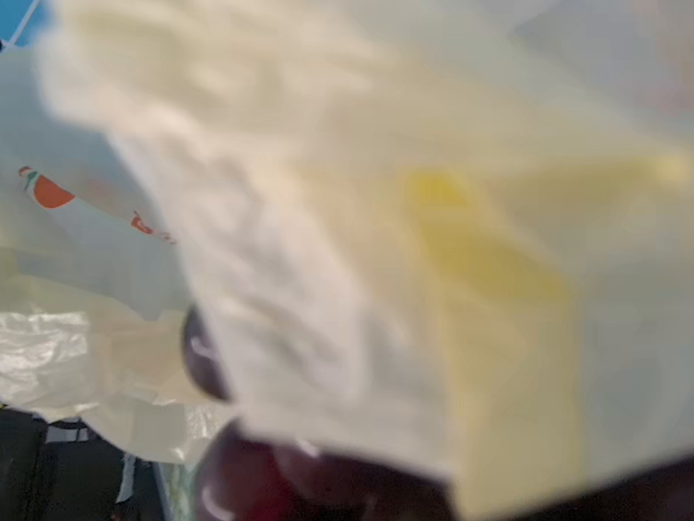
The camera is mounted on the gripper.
Can you tell how far point column 305, row 511 is from the camera? Roughly is fine.
Answer:
8 cm
Along the viewing direction, how far away is point column 43, row 516? Roughly is fine.
Answer:
47 cm
Depth of point column 376, row 502 from the viewer? Roughly is fine.
Answer:
7 cm
